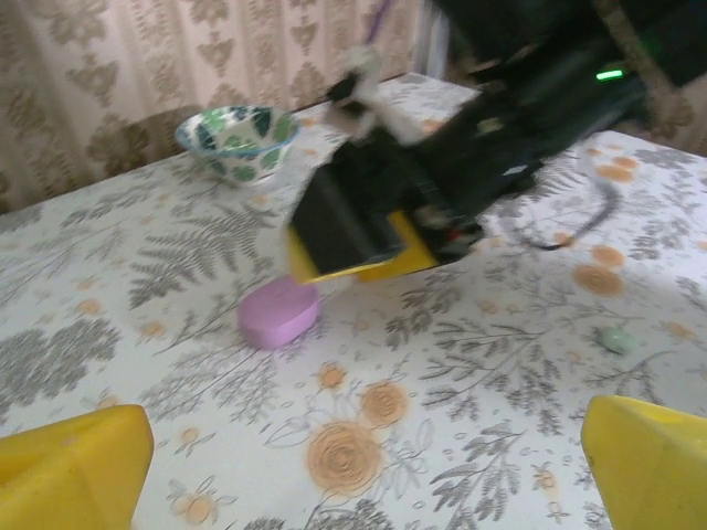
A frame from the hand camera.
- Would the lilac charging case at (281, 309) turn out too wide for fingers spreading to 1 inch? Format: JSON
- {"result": true}
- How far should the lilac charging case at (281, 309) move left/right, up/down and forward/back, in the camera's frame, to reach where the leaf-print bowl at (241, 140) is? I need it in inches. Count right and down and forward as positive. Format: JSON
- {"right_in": -3.2, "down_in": -6.8, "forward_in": 8.0}
